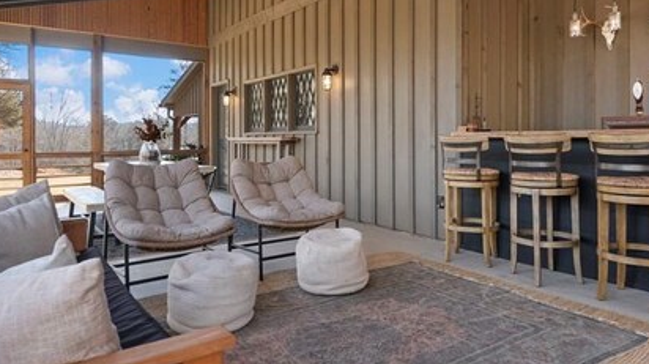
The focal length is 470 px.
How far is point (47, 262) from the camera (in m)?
1.366
